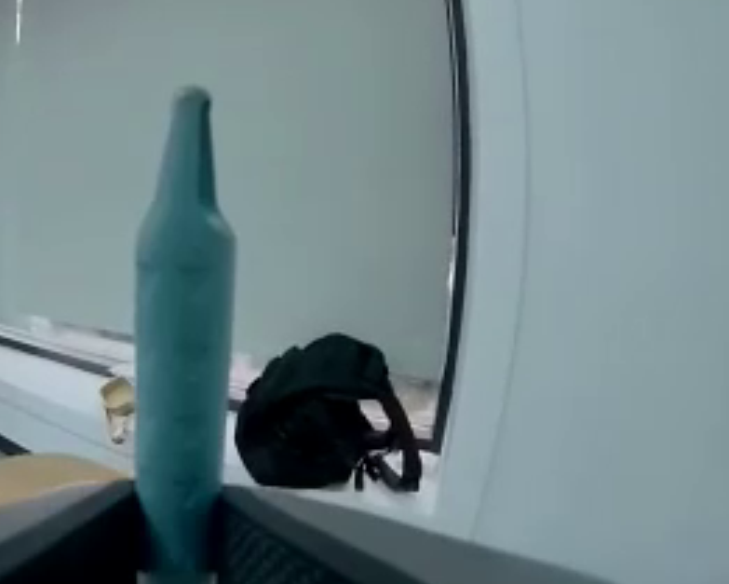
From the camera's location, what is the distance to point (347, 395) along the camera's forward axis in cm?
94.0

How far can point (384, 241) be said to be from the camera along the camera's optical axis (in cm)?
113.1

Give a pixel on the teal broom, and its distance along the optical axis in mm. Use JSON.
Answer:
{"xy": [185, 305], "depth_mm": 87}

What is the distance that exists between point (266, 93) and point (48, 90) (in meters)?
0.963

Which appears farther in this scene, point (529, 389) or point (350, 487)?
point (350, 487)

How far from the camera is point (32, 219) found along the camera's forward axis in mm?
1322

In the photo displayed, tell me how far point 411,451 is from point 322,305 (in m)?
0.437

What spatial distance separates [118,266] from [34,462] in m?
0.755

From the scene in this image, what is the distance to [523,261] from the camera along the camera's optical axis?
86.6 cm

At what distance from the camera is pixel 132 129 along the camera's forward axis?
119.7 cm

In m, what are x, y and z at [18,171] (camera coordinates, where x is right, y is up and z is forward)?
(-1.386, 0.527, 1.305)

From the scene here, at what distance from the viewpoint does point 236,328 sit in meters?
1.225

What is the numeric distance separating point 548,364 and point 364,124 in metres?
0.702

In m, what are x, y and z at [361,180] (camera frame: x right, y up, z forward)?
(0.001, 0.287, 1.117)

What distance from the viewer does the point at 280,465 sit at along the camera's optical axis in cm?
96.0

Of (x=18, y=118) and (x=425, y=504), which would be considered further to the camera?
(x=18, y=118)

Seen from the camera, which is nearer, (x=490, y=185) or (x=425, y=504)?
(x=490, y=185)

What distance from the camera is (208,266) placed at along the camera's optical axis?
0.292 ft
